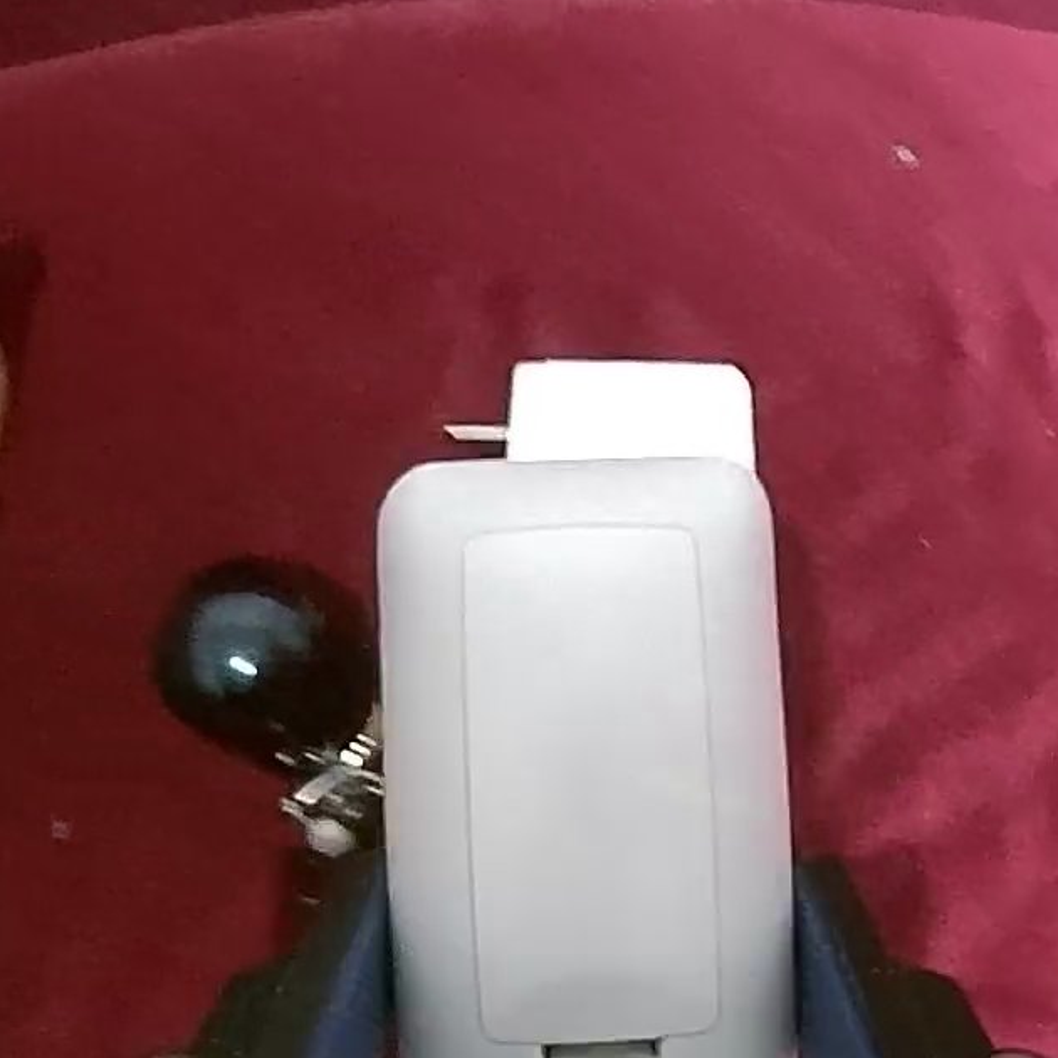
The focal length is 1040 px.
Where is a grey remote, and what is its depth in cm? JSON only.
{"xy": [591, 879], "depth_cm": 10.4}
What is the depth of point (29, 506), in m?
0.24
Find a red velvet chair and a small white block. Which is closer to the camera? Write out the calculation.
Red velvet chair: at (1037, 489), depth ~ 24.1 cm
Small white block: at (633, 408), depth ~ 21.6 cm
Depths: 21.6 < 24.1
Closer: small white block
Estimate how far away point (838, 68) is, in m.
0.31
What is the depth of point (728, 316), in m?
0.26
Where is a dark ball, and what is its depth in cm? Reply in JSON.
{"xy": [256, 665], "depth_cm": 18.4}
